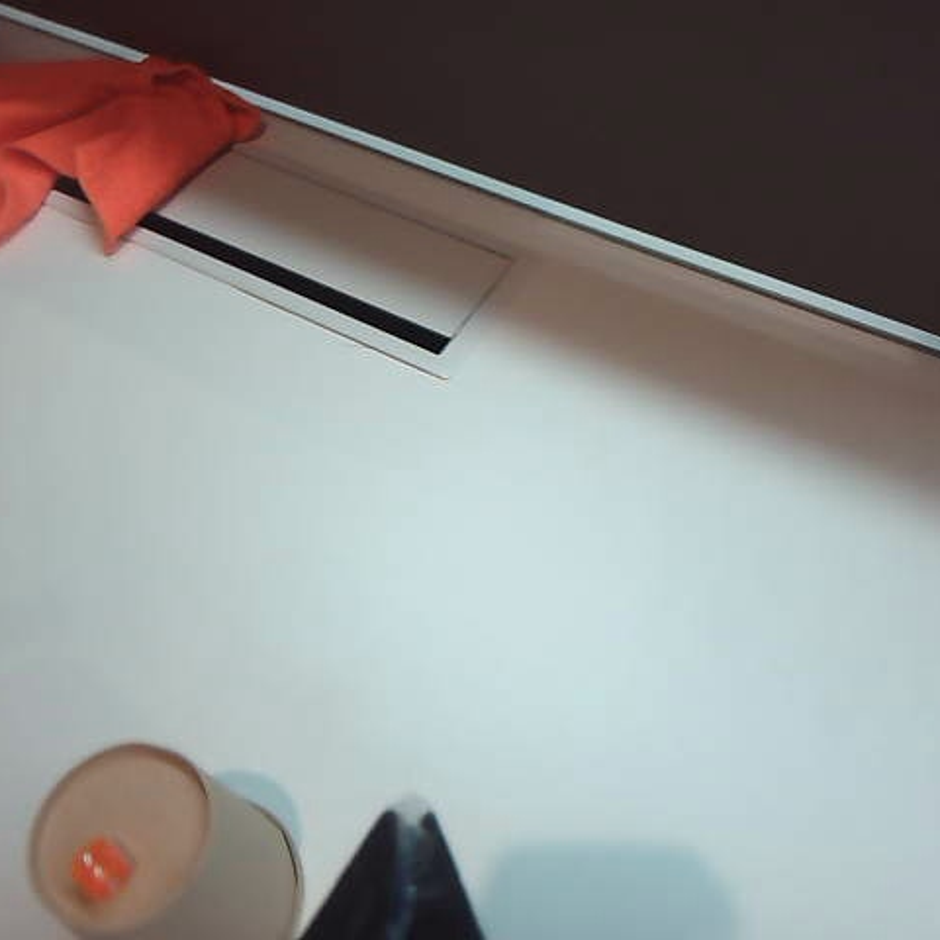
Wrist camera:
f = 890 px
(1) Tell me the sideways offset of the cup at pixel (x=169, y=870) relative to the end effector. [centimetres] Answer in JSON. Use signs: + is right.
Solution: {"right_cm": -8.6}
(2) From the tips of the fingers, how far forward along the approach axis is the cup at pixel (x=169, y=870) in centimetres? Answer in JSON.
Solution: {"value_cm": 9.5}
